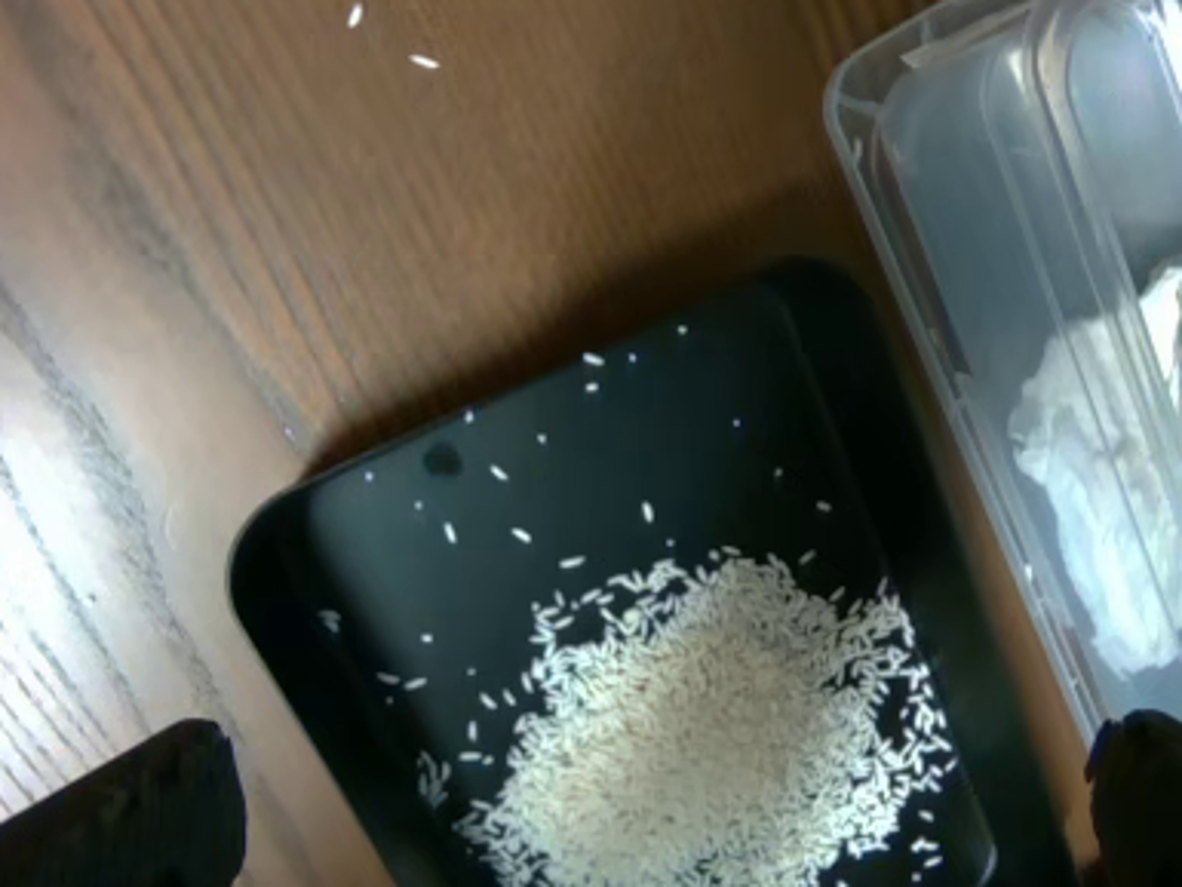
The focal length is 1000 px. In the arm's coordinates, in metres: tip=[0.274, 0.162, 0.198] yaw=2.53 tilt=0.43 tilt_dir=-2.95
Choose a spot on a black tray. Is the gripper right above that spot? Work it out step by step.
Black tray: pixel (738, 425)
Going straight down, the gripper lands at: (439, 430)
Offset right in the image ≈ 0.094 m
Offset up in the image ≈ -0.003 m
Image right, in the arm's axes = (cos(yaw), sin(yaw)) = (cos(2.53), sin(2.53)) = (-0.819, 0.574)
Image up, in the arm's axes = (-sin(yaw), cos(yaw)) = (-0.574, -0.819)
Move = offset right × image right + offset up × image up = 0.094 × (-0.819, 0.574) + (-0.003) × (-0.574, -0.819) = (-0.075, 0.056) m
New position = tip + move = (0.274, 0.162) + (-0.075, 0.056) = (0.199, 0.218) m
Distance to move = √((-0.075)² + 0.056²) = 0.094 m
Lined up (within 0.02 m)? 0.094 ≥ 0.02, so no
